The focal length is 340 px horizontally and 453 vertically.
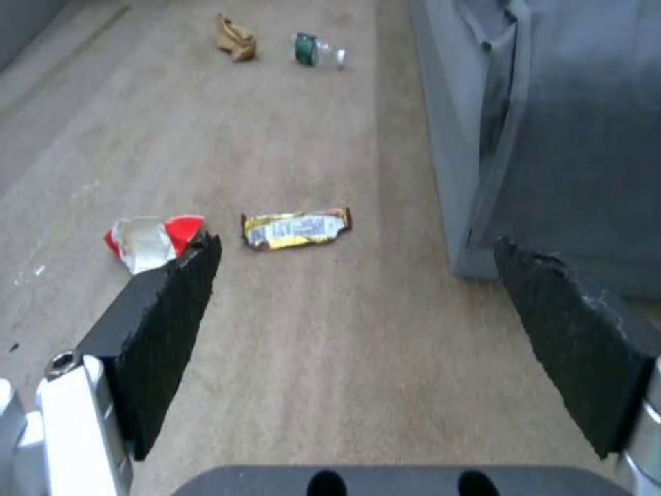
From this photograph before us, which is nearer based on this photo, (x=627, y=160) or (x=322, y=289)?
(x=627, y=160)

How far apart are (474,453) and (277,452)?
0.250 meters

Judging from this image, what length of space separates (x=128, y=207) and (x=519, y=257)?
73.3 cm

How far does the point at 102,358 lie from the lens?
2.68 inches

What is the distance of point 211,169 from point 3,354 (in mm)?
411

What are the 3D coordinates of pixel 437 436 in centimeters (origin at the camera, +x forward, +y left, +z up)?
(43.2, -13.9, -18.2)

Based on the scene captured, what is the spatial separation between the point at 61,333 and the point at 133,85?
64.4 centimetres

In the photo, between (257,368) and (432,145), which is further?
(432,145)

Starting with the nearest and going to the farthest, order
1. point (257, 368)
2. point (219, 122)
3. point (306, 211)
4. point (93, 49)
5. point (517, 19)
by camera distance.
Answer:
point (517, 19) < point (257, 368) < point (306, 211) < point (219, 122) < point (93, 49)

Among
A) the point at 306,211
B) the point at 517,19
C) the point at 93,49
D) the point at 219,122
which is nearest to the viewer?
the point at 517,19

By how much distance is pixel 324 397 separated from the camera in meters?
0.460

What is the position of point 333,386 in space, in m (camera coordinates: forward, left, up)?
(0.469, -0.004, -0.145)

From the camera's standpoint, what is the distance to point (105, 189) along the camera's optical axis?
70.1 cm

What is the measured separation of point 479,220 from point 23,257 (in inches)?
29.74

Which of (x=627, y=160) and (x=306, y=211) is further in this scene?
(x=306, y=211)

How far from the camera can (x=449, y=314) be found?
0.533 meters

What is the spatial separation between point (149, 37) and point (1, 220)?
70.1cm

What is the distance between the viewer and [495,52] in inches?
13.23

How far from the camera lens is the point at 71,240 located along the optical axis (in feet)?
2.033

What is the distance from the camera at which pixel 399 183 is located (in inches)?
27.88

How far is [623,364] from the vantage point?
73 millimetres

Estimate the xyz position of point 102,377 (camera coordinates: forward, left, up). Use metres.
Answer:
(0.066, 0.045, -0.019)

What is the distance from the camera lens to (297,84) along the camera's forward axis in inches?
37.30
